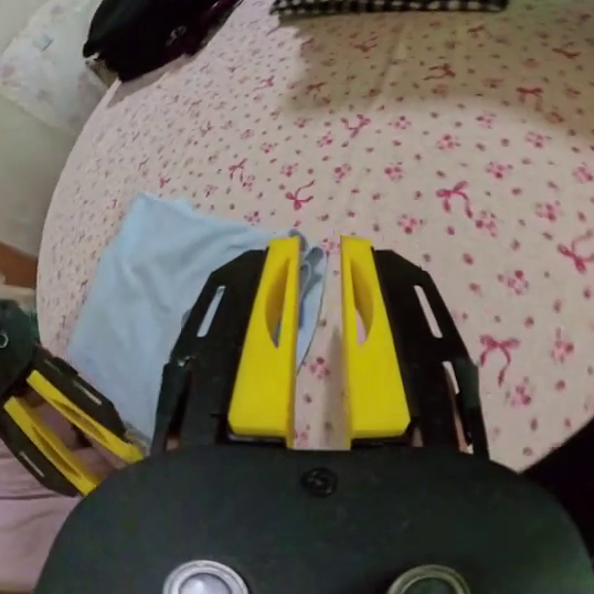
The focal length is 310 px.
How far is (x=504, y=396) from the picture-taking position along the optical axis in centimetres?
16.3

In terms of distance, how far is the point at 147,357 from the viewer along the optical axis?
311 millimetres

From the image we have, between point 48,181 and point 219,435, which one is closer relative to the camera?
point 219,435

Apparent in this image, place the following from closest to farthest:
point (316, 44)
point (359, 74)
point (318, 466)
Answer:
point (318, 466), point (359, 74), point (316, 44)

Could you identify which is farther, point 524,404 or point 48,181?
point 48,181

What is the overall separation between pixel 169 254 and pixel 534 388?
35.8 cm

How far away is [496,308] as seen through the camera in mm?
176

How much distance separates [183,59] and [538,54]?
0.657 meters

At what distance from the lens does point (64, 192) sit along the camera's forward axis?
628 millimetres

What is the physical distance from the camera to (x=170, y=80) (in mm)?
505

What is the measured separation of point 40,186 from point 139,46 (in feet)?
5.677

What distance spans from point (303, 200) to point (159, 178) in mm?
255

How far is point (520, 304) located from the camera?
6.62 inches

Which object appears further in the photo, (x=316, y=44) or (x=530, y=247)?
(x=316, y=44)

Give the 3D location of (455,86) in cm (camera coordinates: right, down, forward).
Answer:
(14.8, -19.1, 21.8)

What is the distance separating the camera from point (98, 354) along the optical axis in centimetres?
36.2

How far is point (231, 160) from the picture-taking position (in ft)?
1.083

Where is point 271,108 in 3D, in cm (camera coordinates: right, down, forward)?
(-3.4, -22.3, 32.4)

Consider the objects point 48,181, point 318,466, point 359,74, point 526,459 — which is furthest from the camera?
point 48,181

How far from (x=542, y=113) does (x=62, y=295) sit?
716 mm

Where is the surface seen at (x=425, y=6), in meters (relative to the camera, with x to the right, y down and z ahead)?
(0.157, -0.350, 0.245)

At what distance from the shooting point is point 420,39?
0.247 metres

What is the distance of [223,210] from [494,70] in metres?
0.312
